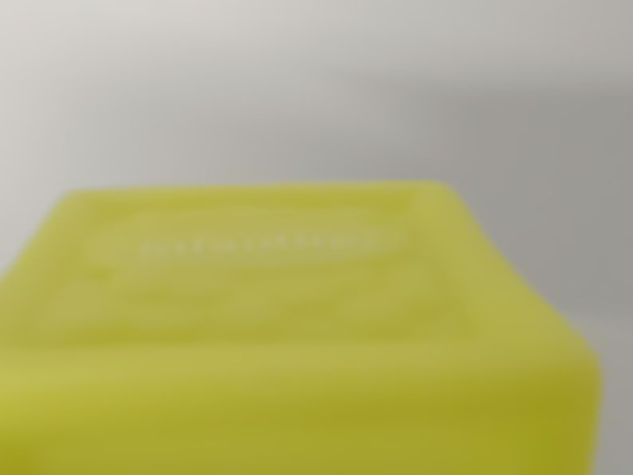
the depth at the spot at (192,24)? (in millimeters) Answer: 196
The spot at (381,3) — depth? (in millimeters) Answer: 196
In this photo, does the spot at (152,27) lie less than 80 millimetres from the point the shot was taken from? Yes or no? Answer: no
